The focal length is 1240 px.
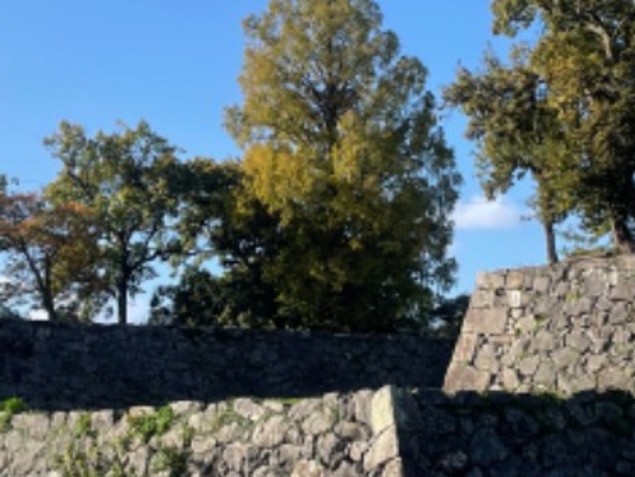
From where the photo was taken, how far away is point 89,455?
54.8ft

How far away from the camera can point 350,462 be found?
13.8m

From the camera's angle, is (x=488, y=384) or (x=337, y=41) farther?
(x=337, y=41)

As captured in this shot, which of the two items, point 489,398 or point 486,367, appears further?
point 486,367

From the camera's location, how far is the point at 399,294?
36.8 m

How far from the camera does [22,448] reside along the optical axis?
1786cm

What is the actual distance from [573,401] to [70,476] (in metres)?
6.81

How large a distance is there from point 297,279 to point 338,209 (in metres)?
2.37

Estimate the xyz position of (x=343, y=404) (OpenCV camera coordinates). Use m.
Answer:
(0.30, 1.89, 14.07)

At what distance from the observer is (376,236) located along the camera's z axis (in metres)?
35.3

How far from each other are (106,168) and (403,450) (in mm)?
25891

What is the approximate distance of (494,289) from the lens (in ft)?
78.1

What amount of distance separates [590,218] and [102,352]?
37.5 feet

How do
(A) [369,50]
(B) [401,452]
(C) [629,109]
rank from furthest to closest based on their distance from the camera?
(A) [369,50] → (C) [629,109] → (B) [401,452]

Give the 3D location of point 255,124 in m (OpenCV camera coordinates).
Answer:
(-1.81, -3.32, 36.15)

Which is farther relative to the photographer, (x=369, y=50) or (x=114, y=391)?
(x=369, y=50)

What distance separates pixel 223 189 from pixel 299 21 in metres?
5.48

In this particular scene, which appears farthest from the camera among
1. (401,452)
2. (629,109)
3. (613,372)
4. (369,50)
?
(369,50)

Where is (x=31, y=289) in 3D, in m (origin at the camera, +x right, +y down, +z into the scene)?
(-9.18, 1.64, 39.49)

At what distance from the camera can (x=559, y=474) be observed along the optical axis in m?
14.9

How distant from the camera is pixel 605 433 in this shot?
51.5 feet

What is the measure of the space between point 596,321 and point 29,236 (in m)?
21.1

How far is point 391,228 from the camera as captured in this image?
3524cm
